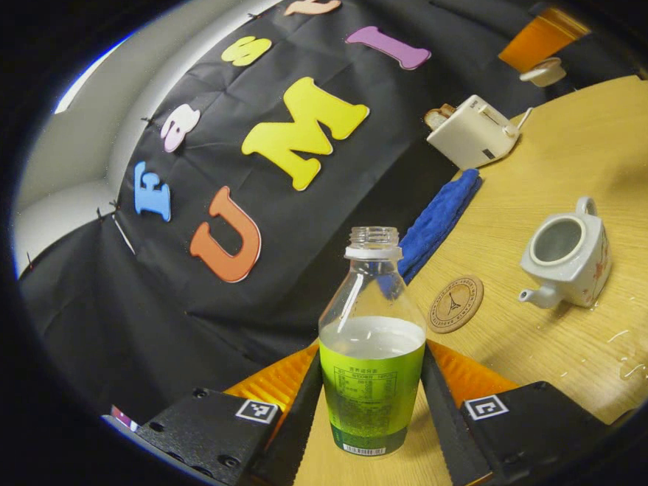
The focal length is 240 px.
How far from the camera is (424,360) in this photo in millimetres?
105

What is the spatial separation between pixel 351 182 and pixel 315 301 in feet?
1.330

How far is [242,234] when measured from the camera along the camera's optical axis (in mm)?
698

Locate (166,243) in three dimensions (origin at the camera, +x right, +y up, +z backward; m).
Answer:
(-0.622, 0.002, -0.770)

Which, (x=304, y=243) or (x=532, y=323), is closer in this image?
(x=532, y=323)

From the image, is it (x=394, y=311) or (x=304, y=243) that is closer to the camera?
(x=394, y=311)

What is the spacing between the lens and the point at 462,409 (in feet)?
0.168

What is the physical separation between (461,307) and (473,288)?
27 millimetres

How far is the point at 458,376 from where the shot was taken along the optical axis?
77 millimetres

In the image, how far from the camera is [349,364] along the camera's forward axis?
0.095 metres

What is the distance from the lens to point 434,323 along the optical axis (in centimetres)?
23.5

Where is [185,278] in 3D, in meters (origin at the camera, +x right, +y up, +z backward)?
(-0.520, -0.139, -0.757)

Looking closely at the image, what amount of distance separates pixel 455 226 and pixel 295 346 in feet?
2.181

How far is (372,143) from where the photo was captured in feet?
1.870

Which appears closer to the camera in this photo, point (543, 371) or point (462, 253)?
point (543, 371)

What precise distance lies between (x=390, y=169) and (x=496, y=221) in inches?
14.37

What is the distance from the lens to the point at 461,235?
13.22 inches

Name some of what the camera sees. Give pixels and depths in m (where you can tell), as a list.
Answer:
- coaster [455, 304]: 0.226 m
- open teapot [564, 255]
- water bottle [371, 362]
